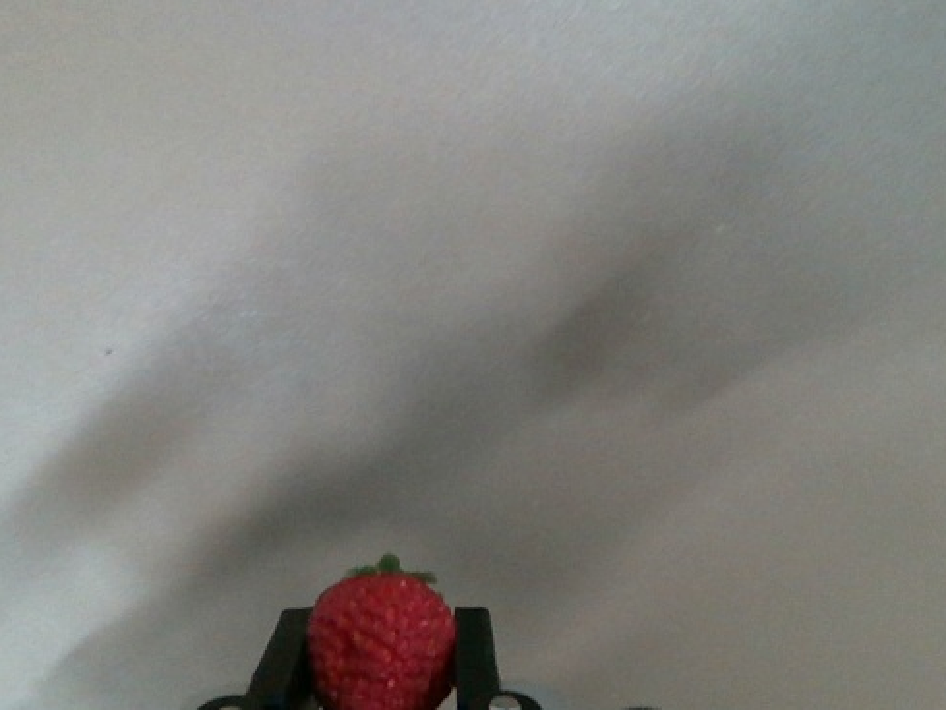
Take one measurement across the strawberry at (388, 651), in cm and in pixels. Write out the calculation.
True size ≈ 2.9 cm
Edge pixels: (317, 692), (452, 616)
Size in the image = √((452 − 317)² + (692 − 616)²) = 155 px
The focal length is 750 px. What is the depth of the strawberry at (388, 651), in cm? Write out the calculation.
Depth = focal length × true size / size in the image = 750 × 2.9 / 155 = 14.0 cm
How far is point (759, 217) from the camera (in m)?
0.197
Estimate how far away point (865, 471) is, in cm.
22.0
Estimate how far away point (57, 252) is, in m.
0.234
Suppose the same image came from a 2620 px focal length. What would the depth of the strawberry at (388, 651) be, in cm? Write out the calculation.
Depth = focal length × true size / size in the image = 2620 × 2.9 / 155 = 49.0 cm
